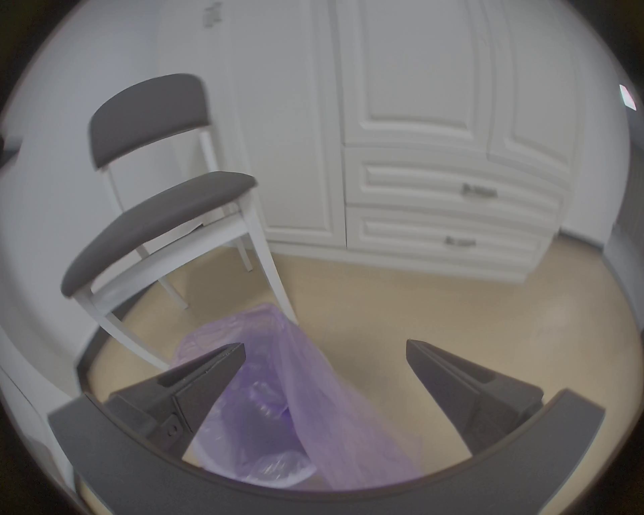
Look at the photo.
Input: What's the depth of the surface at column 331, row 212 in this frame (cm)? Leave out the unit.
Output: 58.1
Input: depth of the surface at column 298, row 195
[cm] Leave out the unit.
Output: 57.5
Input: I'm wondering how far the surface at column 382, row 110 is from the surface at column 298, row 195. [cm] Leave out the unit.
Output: 36.4
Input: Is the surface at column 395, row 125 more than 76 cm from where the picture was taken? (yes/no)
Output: No
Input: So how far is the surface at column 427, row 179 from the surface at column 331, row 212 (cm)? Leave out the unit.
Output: 31.5
